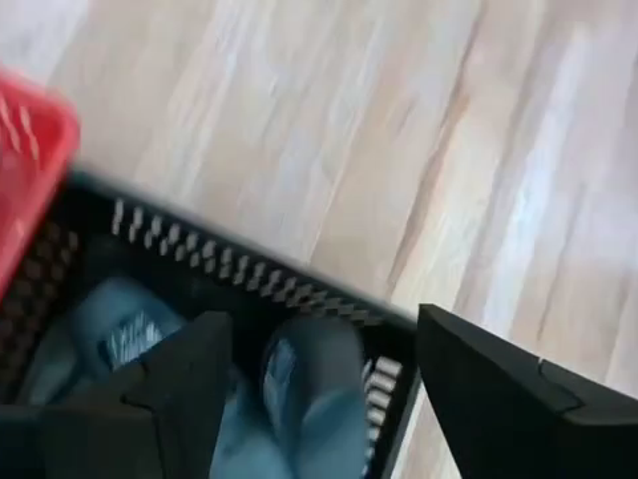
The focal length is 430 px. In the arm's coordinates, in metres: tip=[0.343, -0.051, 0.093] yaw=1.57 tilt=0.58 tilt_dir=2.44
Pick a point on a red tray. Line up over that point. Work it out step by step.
Red tray: pixel (5, 133)
Where the gripper would land: (222, 300)
Error right in the image ≈ -0.087 m
Error up in the image ≈ 0.062 m
Image right, in the arm's axes = (cos(yaw), sin(yaw)) = (cos(1.57), sin(1.57)) = (0.001, 1.000)
Image up, in the arm's axes = (-sin(yaw), cos(yaw)) = (-1.000, 0.001)
Move = error right × image right + error up × image up = -0.087 × (0.001, 1.000) + 0.062 × (-1.000, 0.001) = (-0.062, -0.087) m
Goal = tip + move = (0.343, -0.051) + (-0.062, -0.087) = (0.281, -0.138) m
Distance to move = √((-0.062)² + (-0.087)²) = 0.107 m
Lined up to begin with (within 0.02 m)? 0.107 ≥ 0.02, so no
